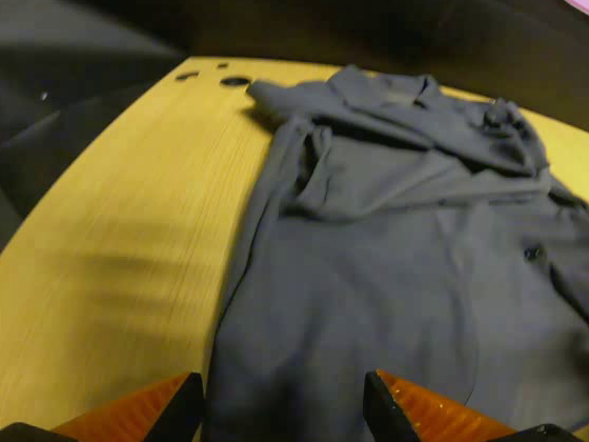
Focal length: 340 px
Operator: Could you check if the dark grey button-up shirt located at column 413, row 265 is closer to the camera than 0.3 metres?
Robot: Yes
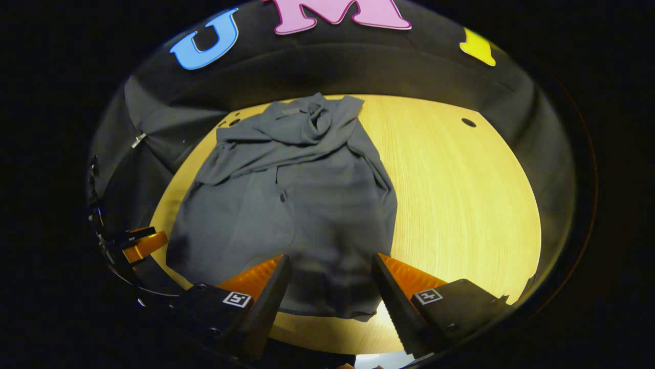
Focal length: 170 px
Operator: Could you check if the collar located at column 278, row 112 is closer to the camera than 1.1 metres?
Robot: Yes
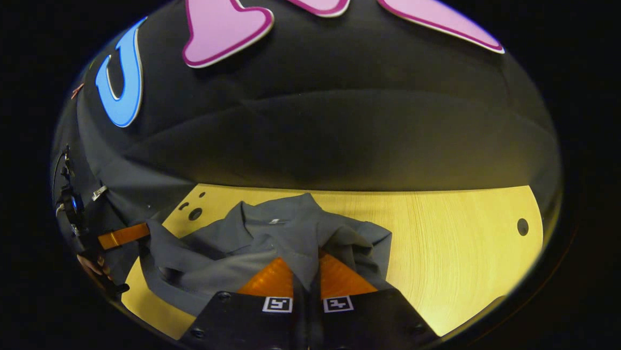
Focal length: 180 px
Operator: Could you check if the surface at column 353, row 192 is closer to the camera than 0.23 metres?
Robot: No
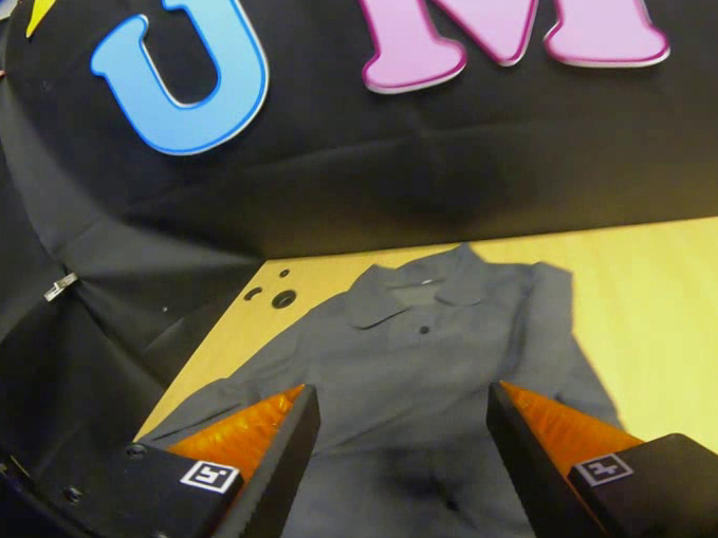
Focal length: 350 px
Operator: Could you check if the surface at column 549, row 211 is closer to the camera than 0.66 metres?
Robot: Yes
